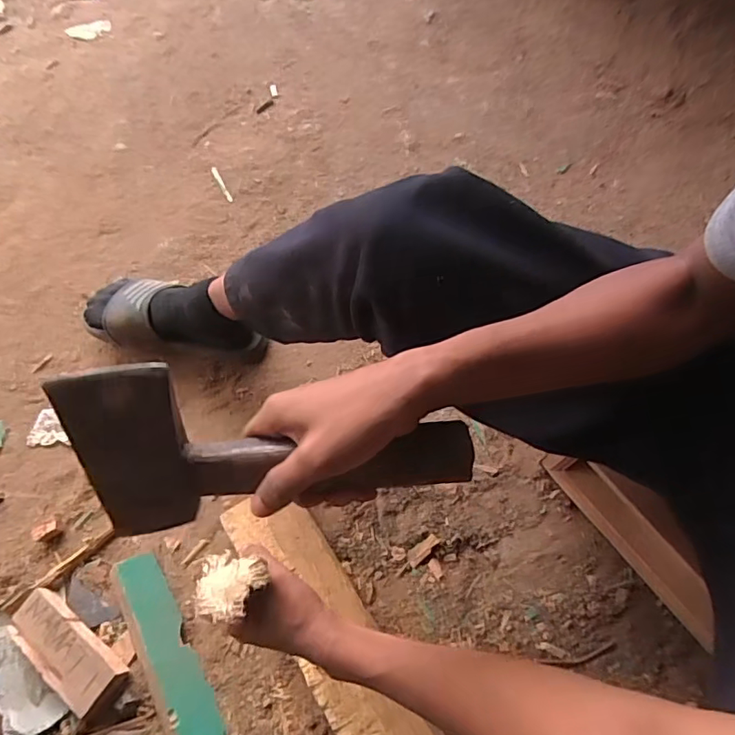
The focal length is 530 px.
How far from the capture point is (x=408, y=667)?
1.293ft

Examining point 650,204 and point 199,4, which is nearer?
point 650,204

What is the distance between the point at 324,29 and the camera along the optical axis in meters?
1.053

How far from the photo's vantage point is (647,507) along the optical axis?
0.529 meters

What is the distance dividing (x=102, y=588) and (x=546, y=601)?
22.29 inches

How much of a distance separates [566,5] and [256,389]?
0.930 metres

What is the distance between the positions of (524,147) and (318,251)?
594 mm

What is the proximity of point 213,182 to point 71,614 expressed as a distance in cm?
68.6

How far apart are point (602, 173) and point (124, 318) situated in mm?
777

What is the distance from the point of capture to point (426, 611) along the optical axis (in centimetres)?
65.1

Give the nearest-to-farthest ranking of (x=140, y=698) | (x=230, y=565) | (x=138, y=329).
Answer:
(x=230, y=565) < (x=140, y=698) < (x=138, y=329)

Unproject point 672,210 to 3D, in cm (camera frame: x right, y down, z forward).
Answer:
(47.0, -24.2, 82.0)

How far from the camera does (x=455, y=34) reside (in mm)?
1003

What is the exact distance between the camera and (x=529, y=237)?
15.67 inches

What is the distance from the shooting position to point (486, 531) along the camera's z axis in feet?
2.249

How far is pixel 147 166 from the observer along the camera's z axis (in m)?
0.957

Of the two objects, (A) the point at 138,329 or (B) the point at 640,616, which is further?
(A) the point at 138,329

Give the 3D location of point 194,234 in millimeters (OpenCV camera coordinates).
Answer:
(-288, -221, 885)

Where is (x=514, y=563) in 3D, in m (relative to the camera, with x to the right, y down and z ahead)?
(0.186, 0.247, 0.673)

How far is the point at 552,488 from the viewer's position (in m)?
0.699

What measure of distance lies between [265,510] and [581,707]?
22.9 cm

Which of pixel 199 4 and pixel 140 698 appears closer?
pixel 140 698

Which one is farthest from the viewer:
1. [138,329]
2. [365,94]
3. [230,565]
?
[365,94]
